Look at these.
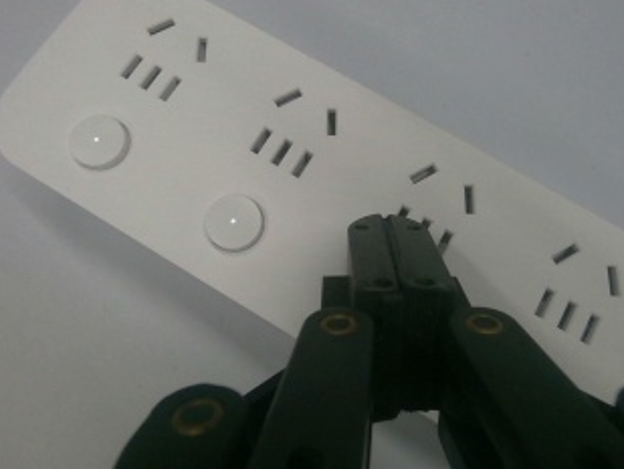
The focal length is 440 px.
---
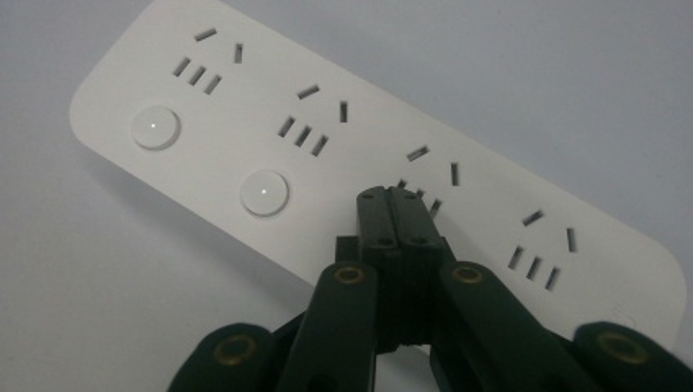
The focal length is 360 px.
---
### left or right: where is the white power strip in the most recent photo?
left

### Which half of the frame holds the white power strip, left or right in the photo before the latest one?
left

